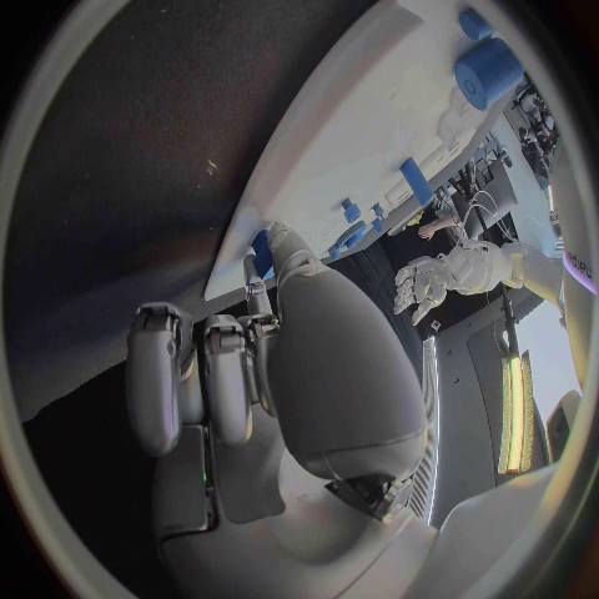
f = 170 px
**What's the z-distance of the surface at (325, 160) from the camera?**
7.0 centimetres

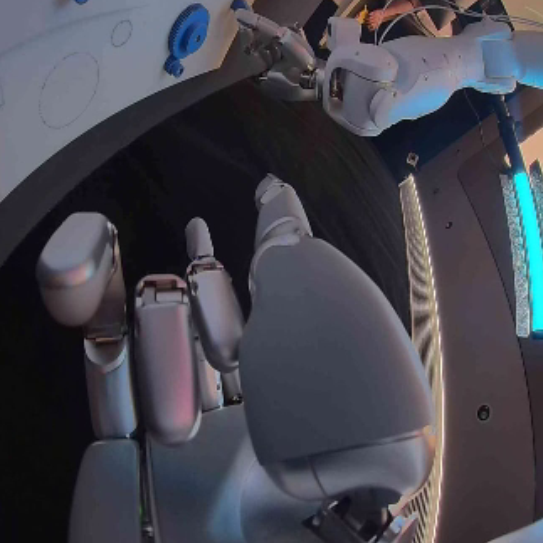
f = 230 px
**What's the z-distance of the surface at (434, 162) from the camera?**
224.6 centimetres

